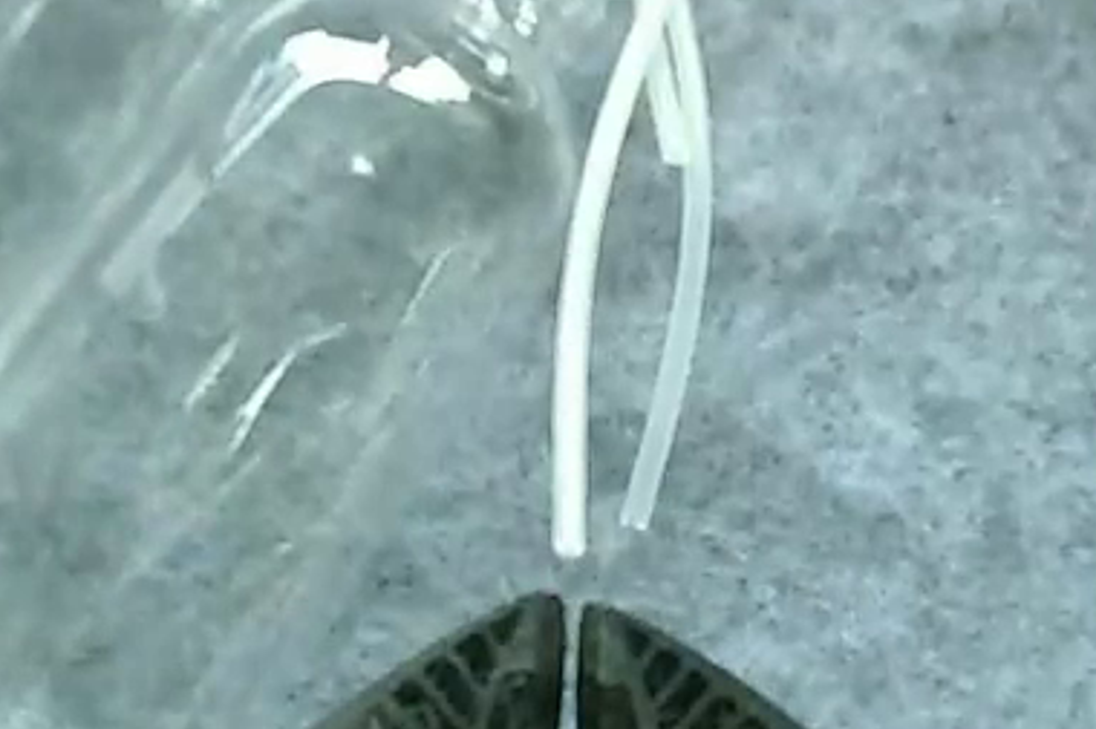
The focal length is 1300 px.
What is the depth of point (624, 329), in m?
0.15
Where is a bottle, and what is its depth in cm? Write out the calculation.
Position in the image: (338, 211)
Edges: (53, 290), (383, 517)
Apparent size = √((383 − 53)² + (517 − 290)²) = 401 px
Physical size ≈ 4.7 cm
Distance = focal length × physical size / apparent size = 1300 × 4.7 / 401 = 15.2 cm
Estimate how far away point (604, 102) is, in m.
0.15
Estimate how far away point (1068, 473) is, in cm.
14.3
